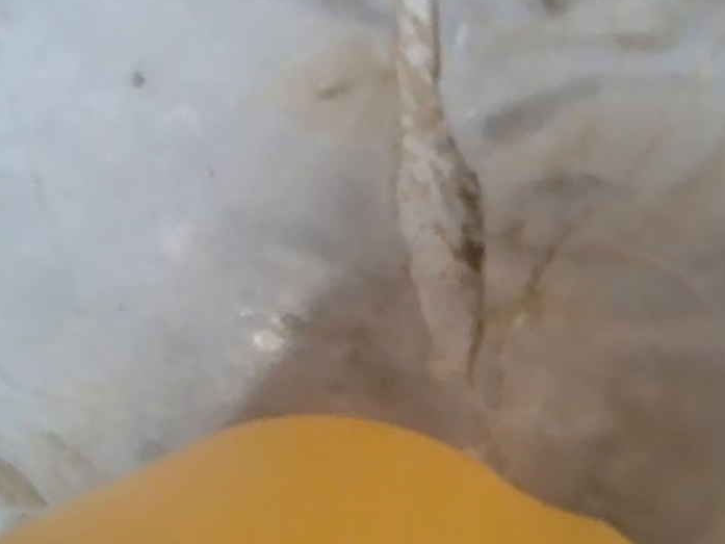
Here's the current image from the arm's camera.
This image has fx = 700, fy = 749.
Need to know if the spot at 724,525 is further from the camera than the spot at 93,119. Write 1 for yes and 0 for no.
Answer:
0
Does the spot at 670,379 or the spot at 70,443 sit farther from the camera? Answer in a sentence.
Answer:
From the camera's viewpoint, the farther of the spot at 670,379 and the spot at 70,443 is the spot at 70,443.
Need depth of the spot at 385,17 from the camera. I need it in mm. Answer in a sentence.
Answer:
The spot at 385,17 lies at roughly 89 millimetres from the camera.
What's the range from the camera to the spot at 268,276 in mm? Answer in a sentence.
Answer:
In this image, the depth of the spot at 268,276 is roughly 97 millimetres.
